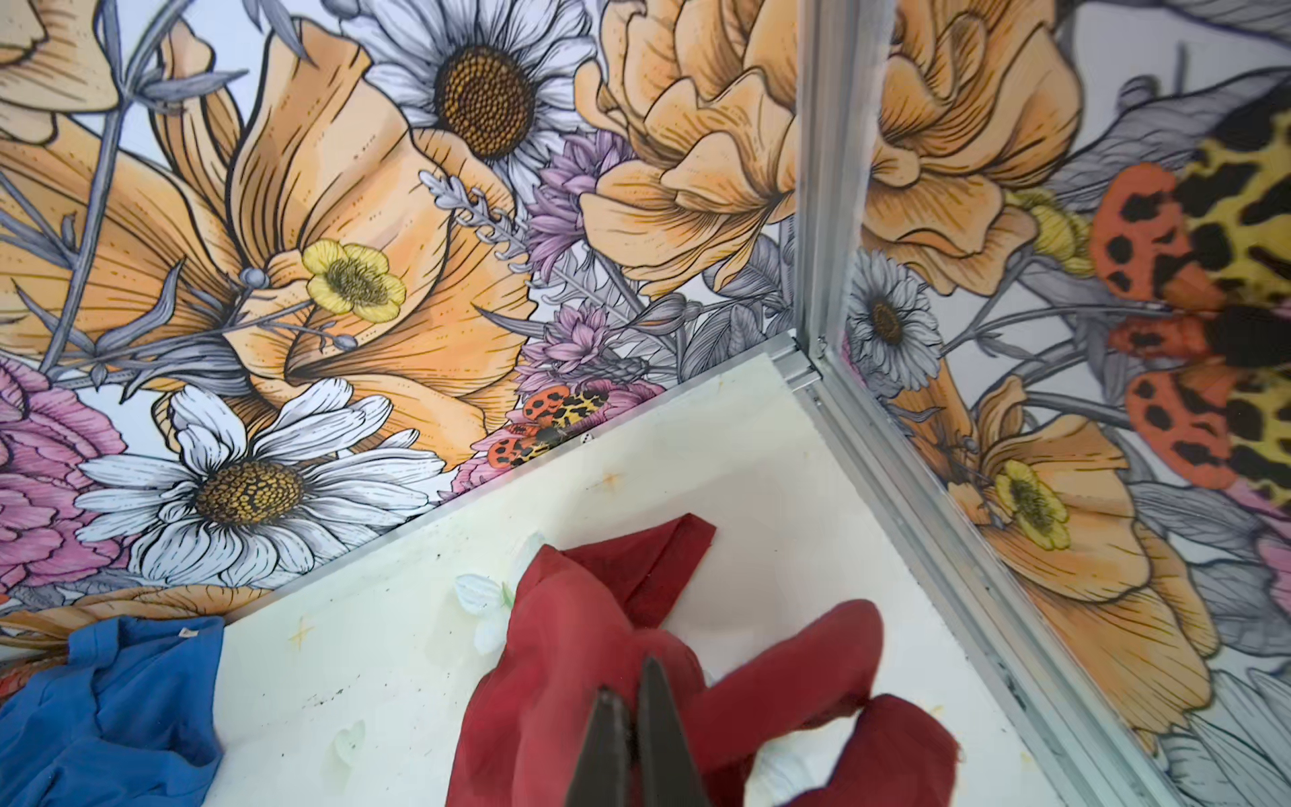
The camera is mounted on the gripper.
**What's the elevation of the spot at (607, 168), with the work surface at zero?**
23.2 cm

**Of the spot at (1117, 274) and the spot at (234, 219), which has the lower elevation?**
the spot at (1117, 274)

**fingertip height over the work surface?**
30.4 cm

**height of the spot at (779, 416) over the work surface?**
0.0 cm

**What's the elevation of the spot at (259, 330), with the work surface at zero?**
24.9 cm

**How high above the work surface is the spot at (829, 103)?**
21.2 cm

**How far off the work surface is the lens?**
40.6 cm

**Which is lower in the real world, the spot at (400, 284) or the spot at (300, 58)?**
the spot at (400, 284)

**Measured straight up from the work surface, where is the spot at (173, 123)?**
35.2 cm

